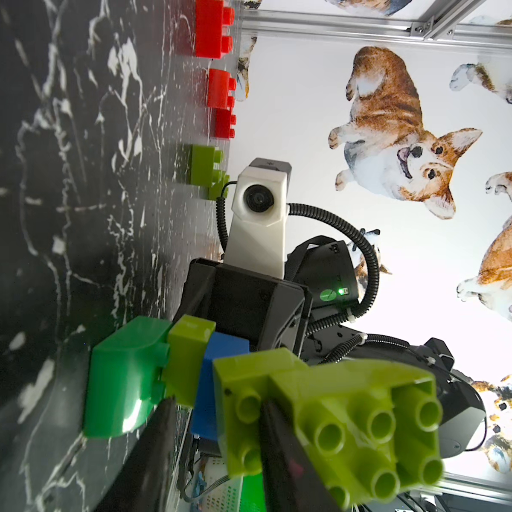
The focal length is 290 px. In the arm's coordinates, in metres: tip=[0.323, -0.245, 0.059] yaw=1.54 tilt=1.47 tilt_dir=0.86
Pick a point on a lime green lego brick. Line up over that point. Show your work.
Lime green lego brick: at (189, 335)
Spot straight below the gripper: (218, 412)
Offset right in the image ≈ 0.026 m, after correcting for the viewing angle (in raw pixels, the point is left of the landing spot)
Offset up in the image ≈ -0.022 m, after correcting for the viewing angle (in raw pixels, the point is above the landing spot)
Image right, in the arm's axes = (cos(yaw), sin(yaw)) = (cos(1.54), sin(1.54)) = (0.031, 1.000)
Image up, in the arm's axes = (-sin(yaw), cos(yaw)) = (-1.000, 0.031)
Move = offset right · image right + offset up · image up = 0.026 · (0.031, 1.000) + (-0.022) · (-1.000, 0.031) = (0.023, 0.025) m
New position = tip + move = (0.323, -0.245) + (0.023, 0.025) = (0.346, -0.220) m
Distance to move = √(0.023² + 0.025²) = 0.034 m
Lined up before the move (within 0.02 m)? 0.034 ≥ 0.02, so no
